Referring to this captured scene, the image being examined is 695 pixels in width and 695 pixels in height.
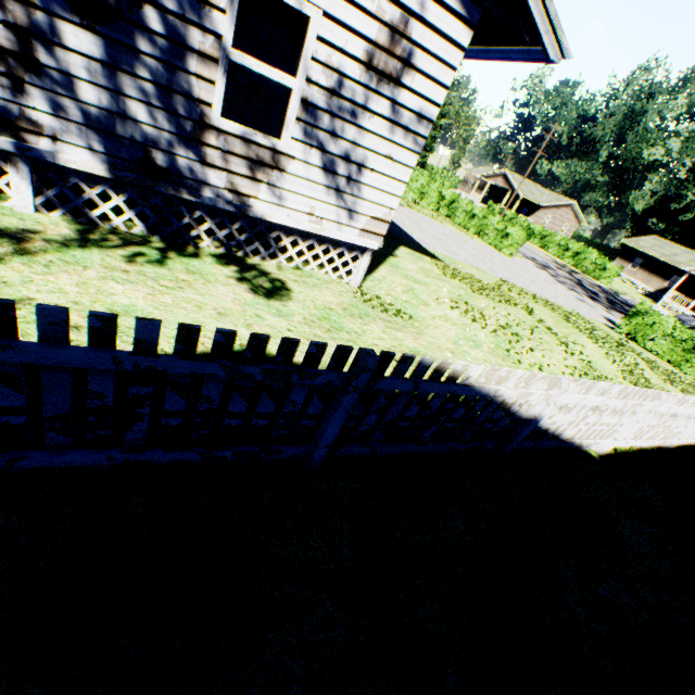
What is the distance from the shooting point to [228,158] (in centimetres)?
483

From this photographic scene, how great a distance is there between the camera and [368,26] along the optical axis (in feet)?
14.6

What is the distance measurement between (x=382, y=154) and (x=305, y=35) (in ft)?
27.3

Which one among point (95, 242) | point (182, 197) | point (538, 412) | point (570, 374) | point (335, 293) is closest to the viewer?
point (538, 412)

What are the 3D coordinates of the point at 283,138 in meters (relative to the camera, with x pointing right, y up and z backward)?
(-0.90, 2.97, -4.93)

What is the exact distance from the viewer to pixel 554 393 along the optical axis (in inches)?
143

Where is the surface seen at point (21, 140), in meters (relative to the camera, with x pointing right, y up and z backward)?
(-3.79, 2.40, -4.04)

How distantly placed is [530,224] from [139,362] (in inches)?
1985

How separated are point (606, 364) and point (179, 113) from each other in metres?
11.0

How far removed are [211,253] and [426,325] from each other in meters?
4.09

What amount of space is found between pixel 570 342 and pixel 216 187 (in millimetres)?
8844

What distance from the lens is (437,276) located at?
8984 mm

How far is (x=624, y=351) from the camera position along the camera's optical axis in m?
11.0

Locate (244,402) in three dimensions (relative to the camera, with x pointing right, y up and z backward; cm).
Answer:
(-69, -37, -232)

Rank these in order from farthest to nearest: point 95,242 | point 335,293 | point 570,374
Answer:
point 570,374 > point 335,293 > point 95,242

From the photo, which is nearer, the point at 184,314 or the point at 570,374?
the point at 184,314

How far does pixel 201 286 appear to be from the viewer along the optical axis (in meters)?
4.61

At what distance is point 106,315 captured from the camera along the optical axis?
1.67 meters

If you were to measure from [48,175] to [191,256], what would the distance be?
185 centimetres

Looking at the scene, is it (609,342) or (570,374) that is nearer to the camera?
(570,374)

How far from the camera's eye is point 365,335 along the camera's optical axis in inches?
213

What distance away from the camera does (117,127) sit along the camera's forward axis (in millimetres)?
4246

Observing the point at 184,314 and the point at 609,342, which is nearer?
the point at 184,314
